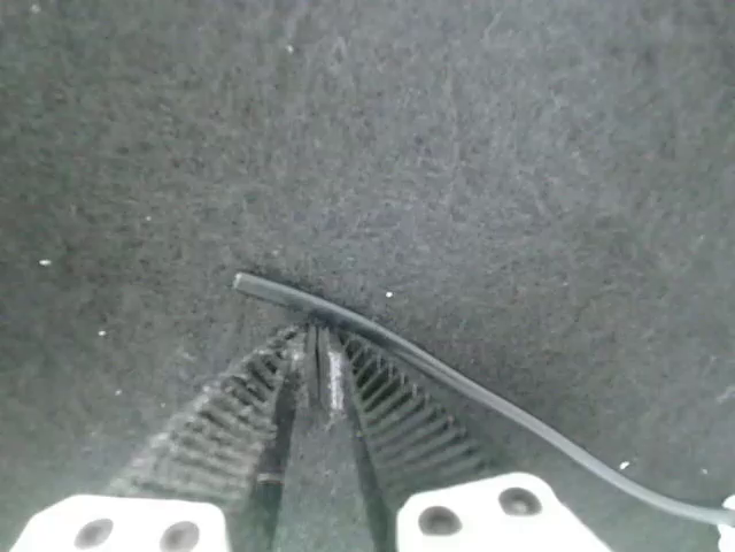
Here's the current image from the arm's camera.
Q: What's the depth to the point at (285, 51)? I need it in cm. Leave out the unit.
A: 10.1
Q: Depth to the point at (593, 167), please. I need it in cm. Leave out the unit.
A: 11.1
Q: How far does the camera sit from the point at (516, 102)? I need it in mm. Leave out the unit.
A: 106
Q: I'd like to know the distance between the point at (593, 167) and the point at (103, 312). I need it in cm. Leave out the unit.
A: 11.0
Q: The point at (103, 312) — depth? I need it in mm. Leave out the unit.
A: 115
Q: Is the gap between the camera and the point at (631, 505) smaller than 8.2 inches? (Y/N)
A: Y.
